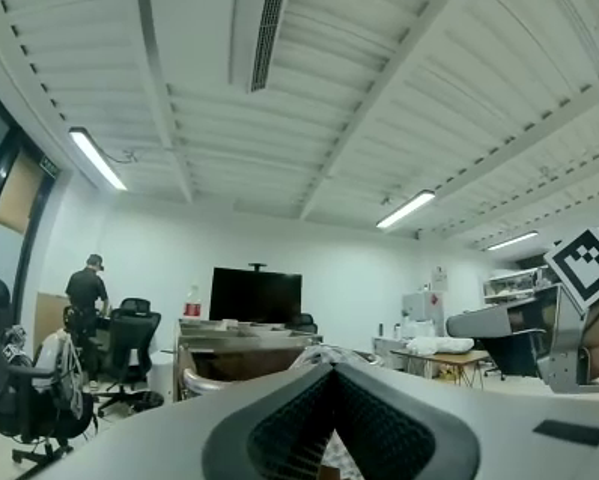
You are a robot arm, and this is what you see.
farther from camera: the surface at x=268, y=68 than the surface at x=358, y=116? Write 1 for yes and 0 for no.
0
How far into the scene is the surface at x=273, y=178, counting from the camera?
3.22 metres
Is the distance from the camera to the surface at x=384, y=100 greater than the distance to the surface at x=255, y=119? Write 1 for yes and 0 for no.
0
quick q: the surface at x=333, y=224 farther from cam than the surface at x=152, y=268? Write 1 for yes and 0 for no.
1
